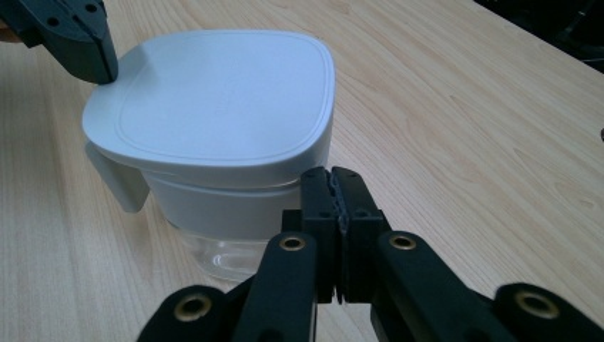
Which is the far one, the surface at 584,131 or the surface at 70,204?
the surface at 584,131
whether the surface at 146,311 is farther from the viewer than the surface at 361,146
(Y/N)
N
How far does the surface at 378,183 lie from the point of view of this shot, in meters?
roughly 0.236m
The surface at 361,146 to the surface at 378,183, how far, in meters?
roughly 0.038m
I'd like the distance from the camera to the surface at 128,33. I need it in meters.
roughly 0.336m
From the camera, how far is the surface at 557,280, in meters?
roughly 0.198m
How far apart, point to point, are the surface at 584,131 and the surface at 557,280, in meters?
roughly 0.166m
